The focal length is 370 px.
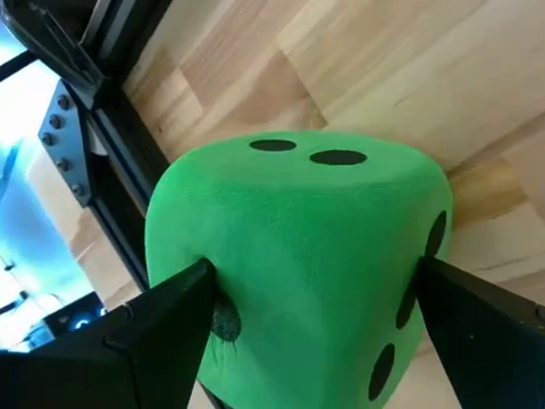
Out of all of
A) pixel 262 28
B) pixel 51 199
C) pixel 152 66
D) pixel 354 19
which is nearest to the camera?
pixel 354 19

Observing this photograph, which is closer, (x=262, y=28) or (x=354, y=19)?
(x=354, y=19)

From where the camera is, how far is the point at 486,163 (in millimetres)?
126

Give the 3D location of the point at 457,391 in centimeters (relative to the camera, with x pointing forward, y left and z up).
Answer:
(8.5, -4.4, -4.5)

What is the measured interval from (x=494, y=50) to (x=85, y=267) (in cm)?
34.3

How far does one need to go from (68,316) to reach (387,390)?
1679 millimetres

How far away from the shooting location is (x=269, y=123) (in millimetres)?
174

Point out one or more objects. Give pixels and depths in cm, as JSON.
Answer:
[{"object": "green die", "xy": [408, 261], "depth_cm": 9.5}]

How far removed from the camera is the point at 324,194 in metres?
0.088

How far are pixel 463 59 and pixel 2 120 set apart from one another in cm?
261.8

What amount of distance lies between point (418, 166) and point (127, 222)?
0.646 ft

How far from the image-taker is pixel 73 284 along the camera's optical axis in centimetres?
220.5

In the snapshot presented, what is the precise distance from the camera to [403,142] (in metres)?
0.140

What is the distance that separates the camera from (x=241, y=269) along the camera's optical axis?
9.3cm

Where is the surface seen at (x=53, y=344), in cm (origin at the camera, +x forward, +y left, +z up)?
(6.0, 3.5, -2.3)

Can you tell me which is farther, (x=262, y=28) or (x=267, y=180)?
(x=262, y=28)

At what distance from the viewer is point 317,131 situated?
149 mm

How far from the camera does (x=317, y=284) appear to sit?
0.084 m
